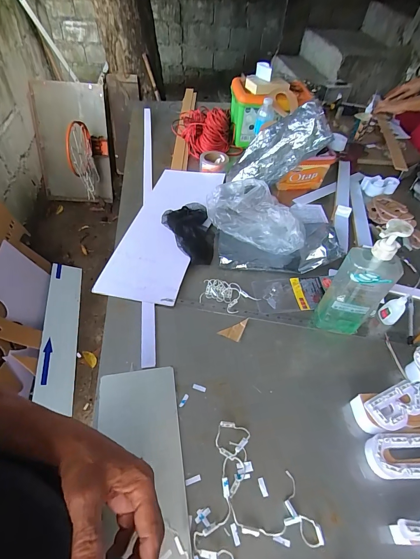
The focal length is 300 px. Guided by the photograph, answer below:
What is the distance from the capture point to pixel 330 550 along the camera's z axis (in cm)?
42.8

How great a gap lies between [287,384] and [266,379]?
0.137 ft

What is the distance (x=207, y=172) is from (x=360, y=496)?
3.143 feet

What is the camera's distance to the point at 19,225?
1.608m

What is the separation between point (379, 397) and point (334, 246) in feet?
1.213

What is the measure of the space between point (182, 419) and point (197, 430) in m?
0.033

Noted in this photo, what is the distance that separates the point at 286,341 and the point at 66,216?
6.142ft

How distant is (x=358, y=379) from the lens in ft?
1.996

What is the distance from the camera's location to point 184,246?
0.739 metres

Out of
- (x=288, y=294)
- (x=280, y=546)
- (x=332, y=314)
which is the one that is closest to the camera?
(x=280, y=546)

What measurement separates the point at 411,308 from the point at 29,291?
5.040 feet

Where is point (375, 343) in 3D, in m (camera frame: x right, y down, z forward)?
(0.370, 0.143, 0.661)

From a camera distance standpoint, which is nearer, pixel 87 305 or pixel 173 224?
pixel 173 224

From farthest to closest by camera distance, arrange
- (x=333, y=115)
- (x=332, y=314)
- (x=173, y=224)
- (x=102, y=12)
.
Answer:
(x=102, y=12) > (x=333, y=115) > (x=173, y=224) > (x=332, y=314)

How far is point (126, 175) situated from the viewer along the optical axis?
1.043 metres

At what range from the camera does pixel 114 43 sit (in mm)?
1704

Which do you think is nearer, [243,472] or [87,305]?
[243,472]

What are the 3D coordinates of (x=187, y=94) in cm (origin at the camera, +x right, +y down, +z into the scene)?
(-11.8, -95.5, 152.5)

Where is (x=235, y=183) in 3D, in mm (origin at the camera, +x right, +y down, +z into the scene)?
(71, -271, 835)

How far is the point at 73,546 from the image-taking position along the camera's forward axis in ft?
0.754

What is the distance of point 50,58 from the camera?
84.69 inches

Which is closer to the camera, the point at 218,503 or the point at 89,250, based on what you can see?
the point at 218,503

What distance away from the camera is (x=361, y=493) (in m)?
0.485
